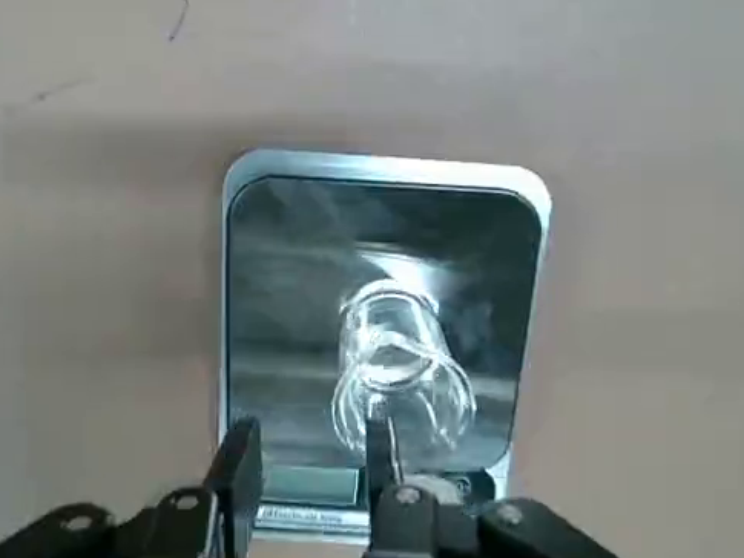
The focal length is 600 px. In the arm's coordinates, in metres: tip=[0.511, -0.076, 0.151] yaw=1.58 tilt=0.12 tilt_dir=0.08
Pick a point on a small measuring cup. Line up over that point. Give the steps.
Small measuring cup: at (402, 379)
Spot straight below the gripper: (328, 294)
Gap right in the picture ≈ 0.033 m
Gap up in the picture ≈ -0.036 m
Picture right, in the arm's axes = (cos(yaw), sin(yaw)) = (cos(1.58), sin(1.58)) = (-0.009, 1.000)
Picture up, in the arm's axes = (-sin(yaw), cos(yaw)) = (-1.000, -0.009)
Move = gap right × picture right + gap up × picture up = 0.033 × (-0.009, 1.000) + (-0.036) × (-1.000, -0.009) = (0.036, 0.033) m
New position = tip + move = (0.511, -0.076) + (0.036, 0.033) = (0.547, -0.043) m
Length of the move = √(0.036² + 0.033²) = 0.049 m
Lined up before moving (within 0.02 m)? 0.049 ≥ 0.02, so no
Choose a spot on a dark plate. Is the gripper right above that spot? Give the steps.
Dark plate: at (286, 264)
Spot straight below the gripper: (328, 294)
Gap right in the picture ≈ -0.019 m
Gap up in the picture ≈ 0.015 m
Picture right, in the arm's axes = (cos(yaw), sin(yaw)) = (cos(1.58), sin(1.58)) = (-0.009, 1.000)
Picture up, in the arm's axes = (-sin(yaw), cos(yaw)) = (-1.000, -0.009)
Move = gap right × picture right + gap up × picture up = -0.019 × (-0.009, 1.000) + 0.015 × (-1.000, -0.009) = (-0.015, -0.019) m
New position = tip + move = (0.511, -0.076) + (-0.015, -0.019) = (0.496, -0.095) m
Length of the move = √((-0.015)² + (-0.019)²) = 0.024 m
Lined up (within 0.02 m)? 0.024 ≥ 0.02, so no
